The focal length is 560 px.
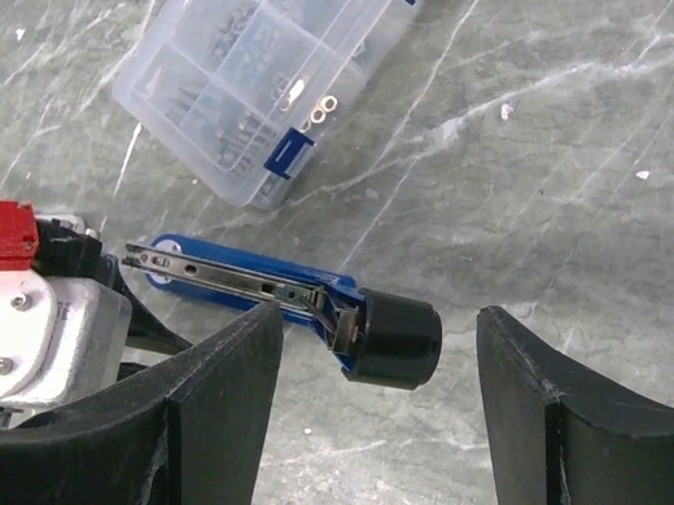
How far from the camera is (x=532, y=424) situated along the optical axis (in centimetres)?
8.4

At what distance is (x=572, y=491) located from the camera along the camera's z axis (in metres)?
0.07

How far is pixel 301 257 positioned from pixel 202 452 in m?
0.24

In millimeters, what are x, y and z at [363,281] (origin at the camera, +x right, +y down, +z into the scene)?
(16, 16, 313)

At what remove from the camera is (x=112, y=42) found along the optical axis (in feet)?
1.48

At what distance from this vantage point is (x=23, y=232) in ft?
0.61

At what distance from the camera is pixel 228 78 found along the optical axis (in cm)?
32.8

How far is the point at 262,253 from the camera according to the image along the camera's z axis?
35.0 centimetres

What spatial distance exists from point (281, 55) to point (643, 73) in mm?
189

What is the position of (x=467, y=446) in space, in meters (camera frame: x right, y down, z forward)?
(0.064, 0.095, 0.271)

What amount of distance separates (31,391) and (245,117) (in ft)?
0.60

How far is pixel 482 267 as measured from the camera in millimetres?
282

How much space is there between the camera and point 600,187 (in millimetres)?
259

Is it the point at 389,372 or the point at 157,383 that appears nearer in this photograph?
the point at 157,383

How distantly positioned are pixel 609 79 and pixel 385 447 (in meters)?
0.22

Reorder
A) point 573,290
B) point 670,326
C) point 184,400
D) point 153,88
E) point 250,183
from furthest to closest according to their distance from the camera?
point 153,88, point 250,183, point 573,290, point 670,326, point 184,400

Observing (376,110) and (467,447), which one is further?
(376,110)

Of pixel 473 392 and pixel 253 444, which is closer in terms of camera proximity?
pixel 253 444

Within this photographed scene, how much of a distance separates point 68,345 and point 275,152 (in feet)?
0.50

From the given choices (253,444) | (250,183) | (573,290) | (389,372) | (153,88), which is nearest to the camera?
(253,444)

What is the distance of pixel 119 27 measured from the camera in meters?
0.45

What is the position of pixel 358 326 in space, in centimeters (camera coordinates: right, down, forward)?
(0.7, 2.2, 16.6)

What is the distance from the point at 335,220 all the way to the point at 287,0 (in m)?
0.13
